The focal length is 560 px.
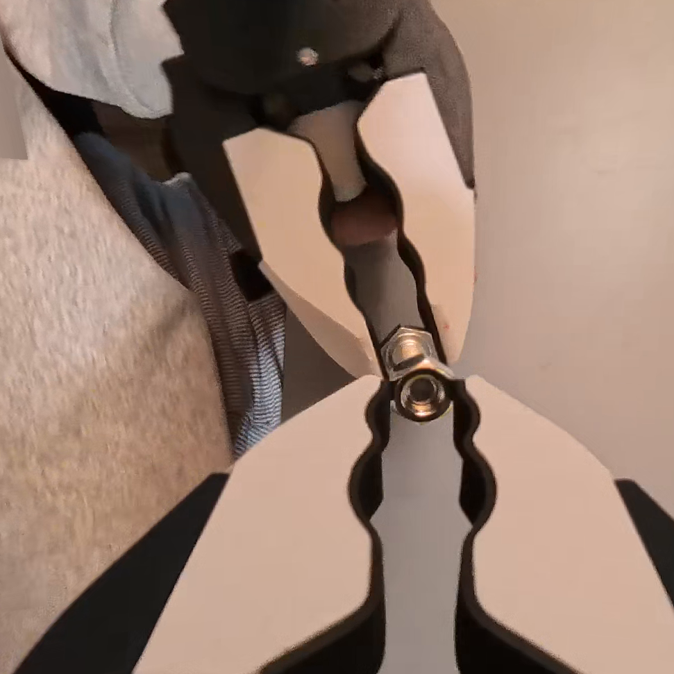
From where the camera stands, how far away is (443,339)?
176 millimetres

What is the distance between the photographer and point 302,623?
6.7cm

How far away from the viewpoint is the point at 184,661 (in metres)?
0.064

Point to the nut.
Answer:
[406,348]

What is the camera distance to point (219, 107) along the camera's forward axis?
0.657ft

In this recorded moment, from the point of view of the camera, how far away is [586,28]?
1.114 feet

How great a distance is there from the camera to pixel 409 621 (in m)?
0.239

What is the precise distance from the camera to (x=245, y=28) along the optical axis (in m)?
0.200

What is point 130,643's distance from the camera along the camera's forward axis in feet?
0.221

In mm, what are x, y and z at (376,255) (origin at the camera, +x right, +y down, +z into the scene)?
(26, -40, 314)
